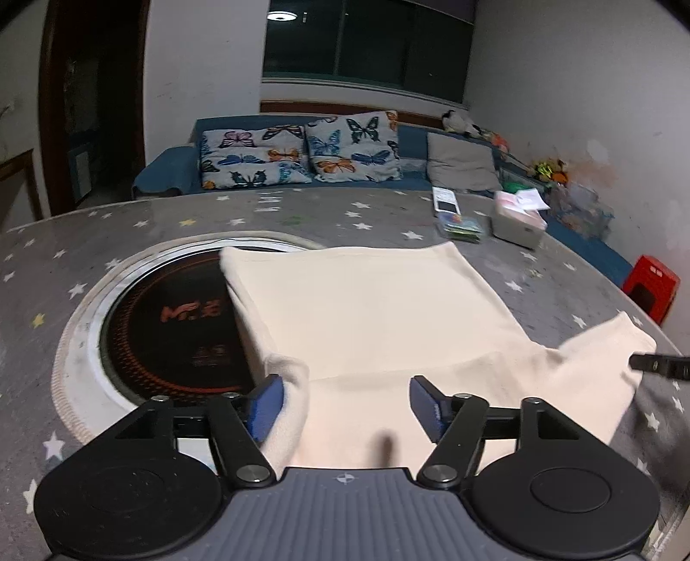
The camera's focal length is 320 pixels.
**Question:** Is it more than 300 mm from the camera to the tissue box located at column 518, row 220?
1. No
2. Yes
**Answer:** 2.

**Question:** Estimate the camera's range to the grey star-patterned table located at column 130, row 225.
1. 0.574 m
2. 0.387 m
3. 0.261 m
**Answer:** 2.

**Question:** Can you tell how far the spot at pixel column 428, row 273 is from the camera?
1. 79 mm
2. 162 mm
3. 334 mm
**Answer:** 3.

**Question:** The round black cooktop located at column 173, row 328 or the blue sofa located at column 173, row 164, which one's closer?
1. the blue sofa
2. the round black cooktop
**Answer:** 2.

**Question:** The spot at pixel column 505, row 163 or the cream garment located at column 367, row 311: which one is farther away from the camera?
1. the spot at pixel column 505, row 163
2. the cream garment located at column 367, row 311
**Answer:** 1.

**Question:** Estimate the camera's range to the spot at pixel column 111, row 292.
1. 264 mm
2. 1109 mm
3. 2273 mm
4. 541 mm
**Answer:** 1.

